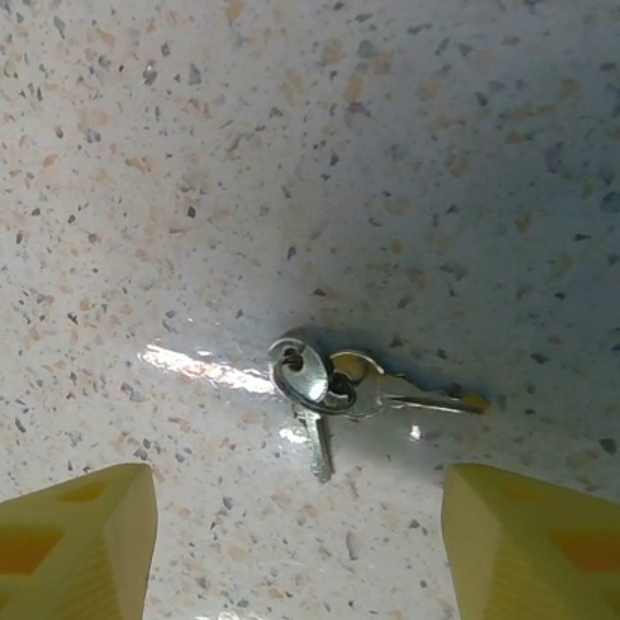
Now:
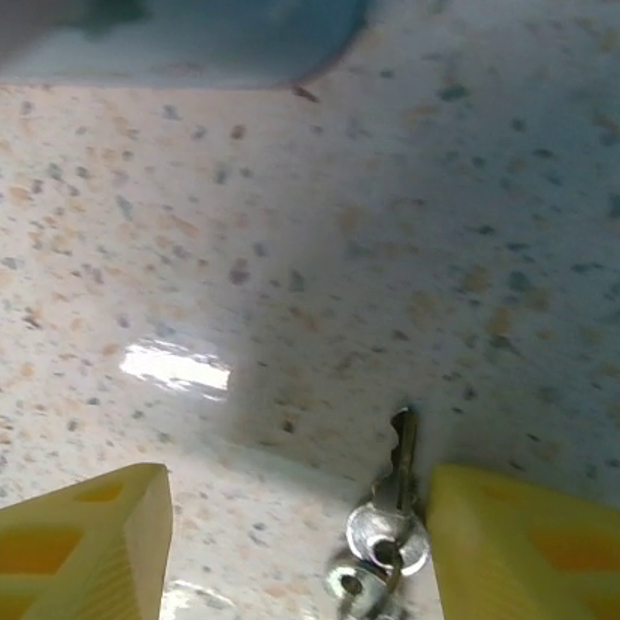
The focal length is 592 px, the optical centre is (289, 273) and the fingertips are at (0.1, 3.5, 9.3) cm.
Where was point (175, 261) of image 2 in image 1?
[99, 70]
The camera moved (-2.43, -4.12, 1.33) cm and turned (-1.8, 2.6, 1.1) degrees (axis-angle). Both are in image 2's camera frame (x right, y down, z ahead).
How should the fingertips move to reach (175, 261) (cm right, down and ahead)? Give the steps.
Match in image 1: (99, 70)
Lens distortion: small
With the camera's turn undone = (99, 70) rotated by (1.8, -2.6, -1.1) degrees = (62, 50)
Parallax in y = 50 - 261 = -211 px
Pixels from centre = 50 - 273 = -223 px
Depth = (focal length * move down - pixels from centre * move ahead) / parallax = (592 * (-4.12) - (-223) * 1.33) / (-211) = (-2439.04 - (-296.59)) / (-211) = -2142.45 / (-211) = 10.2 cm
Right of the camera = (x - centre x) * depth / focal length = (175 - 289) * 10.2 / 592 = -2.0 cm
Down from the camera = (y - centre y) * depth / focal length = (261 - 273) * 10.2 / 592 = -0.2 cm
From the fingertips = (right, down, depth) - fingertips = (-2.0, -0.2, 10.2) - (0.1, 3.5, 9.3) = (-2.1, -3.7, 0.9) cm
Would the fingertips close on that exact spot? no
